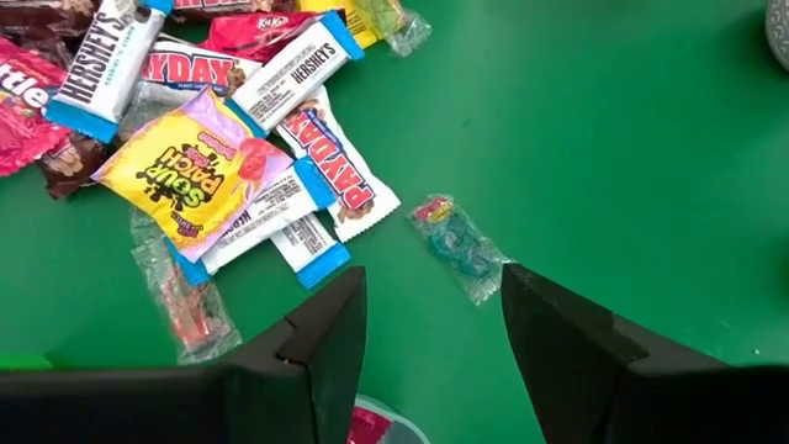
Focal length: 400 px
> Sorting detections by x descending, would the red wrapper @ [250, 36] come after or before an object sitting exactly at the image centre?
after
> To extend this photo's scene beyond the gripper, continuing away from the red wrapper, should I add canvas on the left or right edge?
right
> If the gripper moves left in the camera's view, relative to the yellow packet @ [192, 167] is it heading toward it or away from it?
toward it
